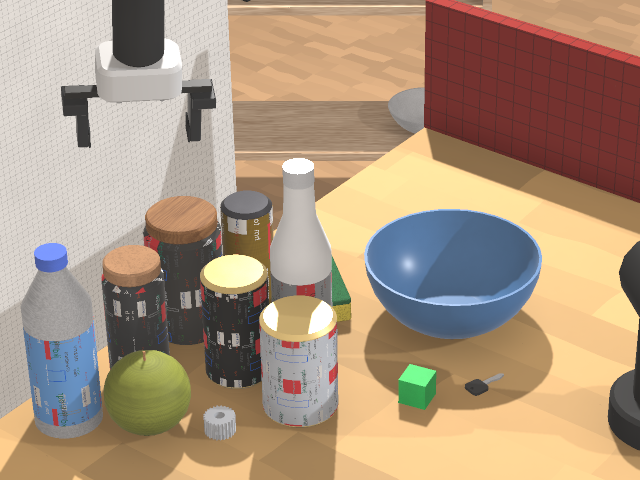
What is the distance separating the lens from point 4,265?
7.474 ft

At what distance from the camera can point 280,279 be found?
1838mm

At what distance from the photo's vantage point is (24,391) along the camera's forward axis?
7.830ft

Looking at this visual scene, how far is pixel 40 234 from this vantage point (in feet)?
7.59

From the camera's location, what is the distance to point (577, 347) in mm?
1934

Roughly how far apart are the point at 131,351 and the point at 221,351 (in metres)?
0.09

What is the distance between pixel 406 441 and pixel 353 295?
25.3 centimetres

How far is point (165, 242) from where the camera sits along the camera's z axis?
1882 millimetres

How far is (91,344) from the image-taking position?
1.79 metres

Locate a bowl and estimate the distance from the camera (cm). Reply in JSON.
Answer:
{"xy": [452, 271], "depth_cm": 202.8}

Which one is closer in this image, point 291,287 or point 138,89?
point 138,89

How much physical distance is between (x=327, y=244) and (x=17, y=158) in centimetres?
55.0

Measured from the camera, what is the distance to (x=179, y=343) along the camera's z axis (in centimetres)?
194.2

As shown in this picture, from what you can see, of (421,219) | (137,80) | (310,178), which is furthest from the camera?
(421,219)

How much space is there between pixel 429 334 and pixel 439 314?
4.9 centimetres

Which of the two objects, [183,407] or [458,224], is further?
[458,224]

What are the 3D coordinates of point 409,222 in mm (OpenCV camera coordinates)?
(95, -19, 2014)

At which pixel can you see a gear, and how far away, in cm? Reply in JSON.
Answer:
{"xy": [219, 422], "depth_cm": 181.0}

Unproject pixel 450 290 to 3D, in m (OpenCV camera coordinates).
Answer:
(0.139, 0.054, 2.016)
